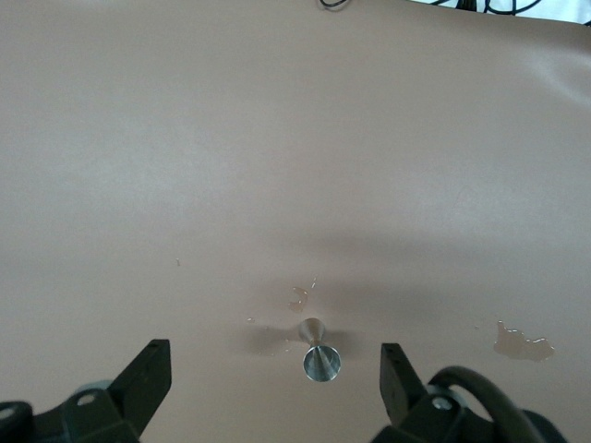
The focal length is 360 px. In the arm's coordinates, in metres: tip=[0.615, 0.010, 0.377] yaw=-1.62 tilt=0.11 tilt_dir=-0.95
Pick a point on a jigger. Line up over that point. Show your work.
Jigger: at (319, 351)
Where the gripper would land: (270, 261)
Offset right in the picture ~ 0.059 m
Offset up in the picture ~ -0.109 m
Picture right, in the arm's axes = (cos(yaw), sin(yaw)) = (cos(-1.62), sin(-1.62)) = (-0.049, -0.999)
Picture up, in the arm's axes = (-sin(yaw), cos(yaw)) = (0.999, -0.049)
Move = offset right * picture right + offset up * picture up = 0.059 * (-0.049, -0.999) + (-0.109) * (0.999, -0.049) = (-0.112, -0.054) m
Target = tip + move = (0.615, 0.010) + (-0.112, -0.054) = (0.503, -0.044) m
Length of the move = sqrt((-0.112)**2 + (-0.054)**2) = 0.124 m
Lined up already (within 0.02 m)? 0.124 >= 0.02, so no
